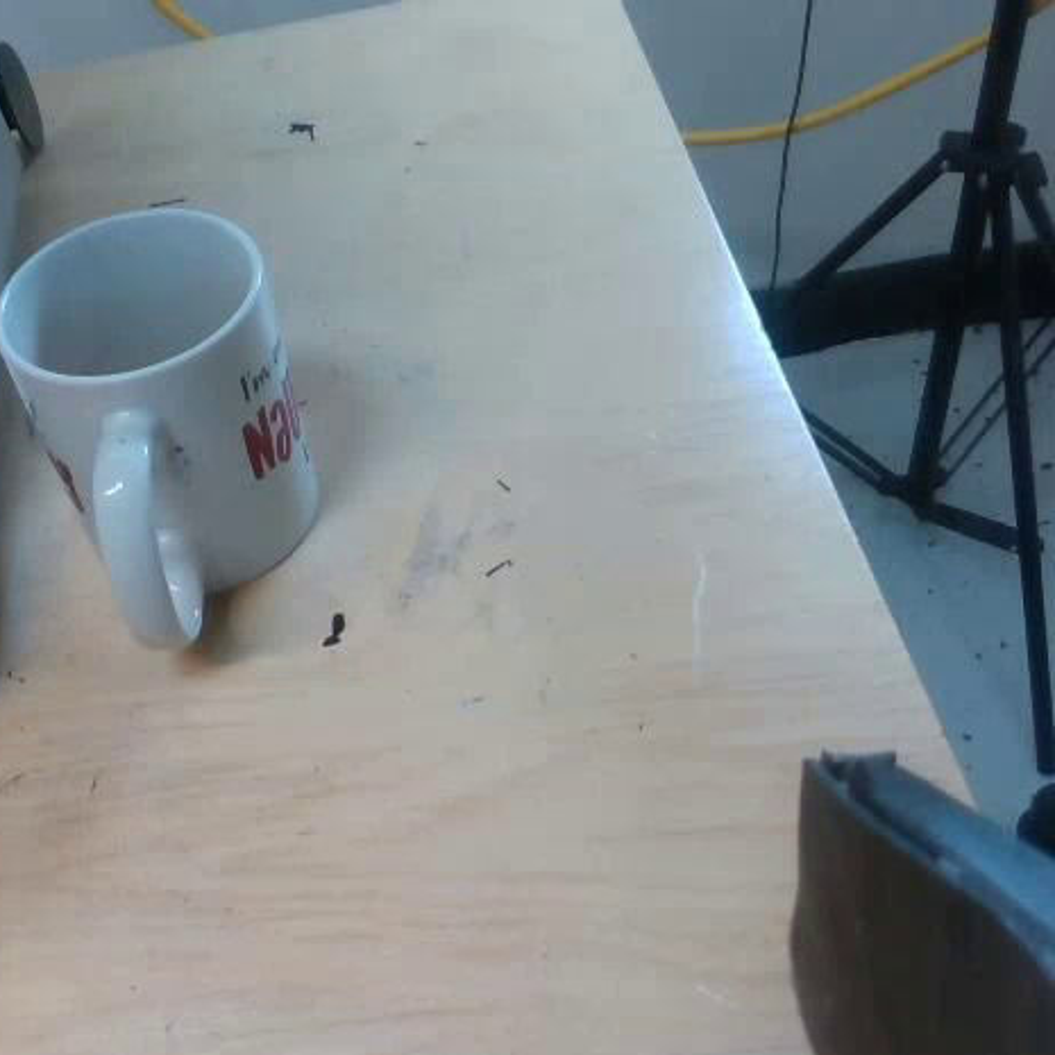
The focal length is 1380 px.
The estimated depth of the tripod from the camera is 1.283 meters.
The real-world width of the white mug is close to 0.076 meters.
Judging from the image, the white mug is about 0.122 meters long.
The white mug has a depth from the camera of 0.392 meters.
